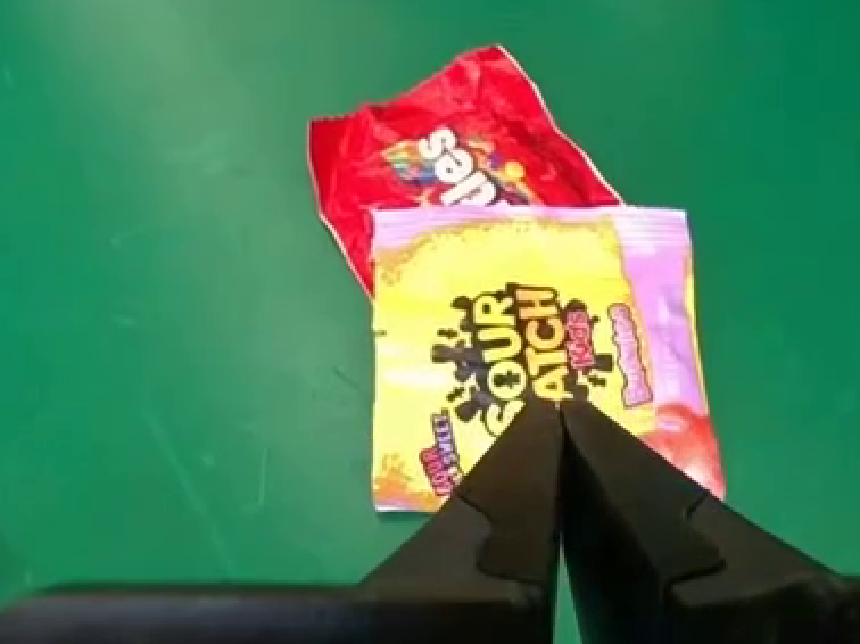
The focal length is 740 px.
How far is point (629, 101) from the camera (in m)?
0.21
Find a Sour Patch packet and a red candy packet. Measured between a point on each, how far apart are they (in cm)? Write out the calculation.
Sour Patch packet: pixel (533, 299), depth ≈ 17.7 cm
Red candy packet: pixel (462, 142), depth ≈ 19.7 cm
Offset across the image ≈ 4.6 cm
Depth offset = 19.7 - 17.7 = 2.0 cm
Total distance = sqrt(offset across the image^2 + depth offset^2) = sqrt(4.6^2 + 2.0^2) = 5.0 cm
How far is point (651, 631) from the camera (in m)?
0.06
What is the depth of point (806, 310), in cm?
19.3
